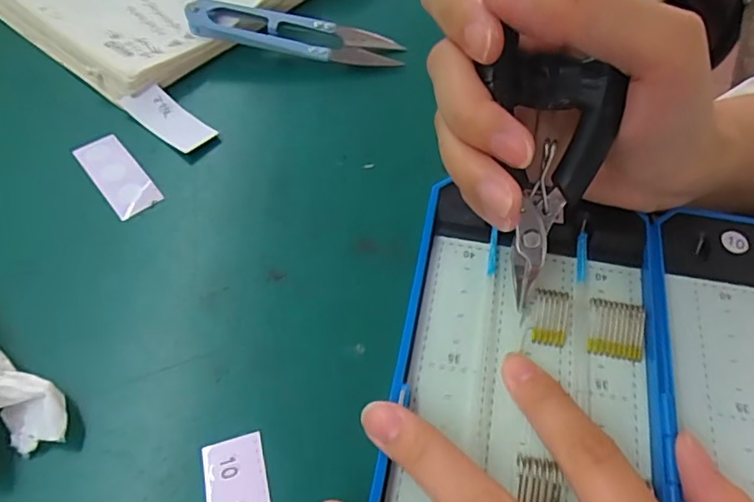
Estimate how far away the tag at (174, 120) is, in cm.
24.7
